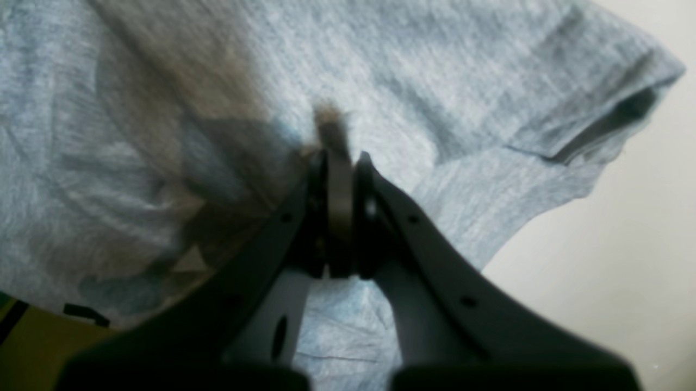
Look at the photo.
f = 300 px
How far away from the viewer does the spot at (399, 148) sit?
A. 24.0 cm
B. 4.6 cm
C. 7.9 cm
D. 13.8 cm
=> D
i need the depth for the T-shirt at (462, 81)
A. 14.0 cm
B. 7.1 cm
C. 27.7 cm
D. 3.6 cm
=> A
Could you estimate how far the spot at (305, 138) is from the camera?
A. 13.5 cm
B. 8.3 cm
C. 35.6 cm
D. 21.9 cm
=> A
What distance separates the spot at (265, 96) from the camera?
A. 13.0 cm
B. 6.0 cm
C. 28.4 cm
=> A
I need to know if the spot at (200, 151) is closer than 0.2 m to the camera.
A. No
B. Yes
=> B
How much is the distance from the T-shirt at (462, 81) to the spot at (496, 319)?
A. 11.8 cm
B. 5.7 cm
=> A
